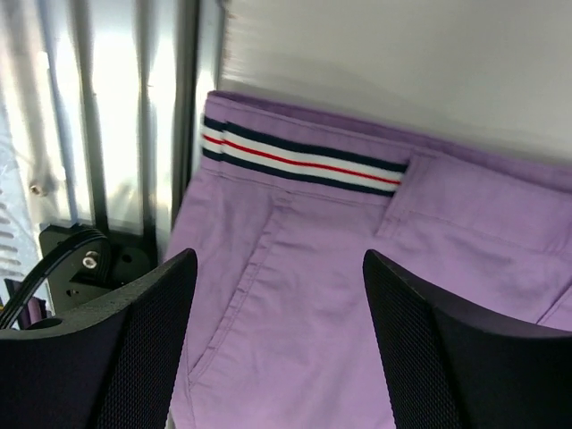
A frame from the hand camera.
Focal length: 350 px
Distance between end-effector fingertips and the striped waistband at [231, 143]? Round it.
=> 6 cm
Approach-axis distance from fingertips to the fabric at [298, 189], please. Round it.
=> 5 cm
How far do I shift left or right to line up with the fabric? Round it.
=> Right by 1 cm
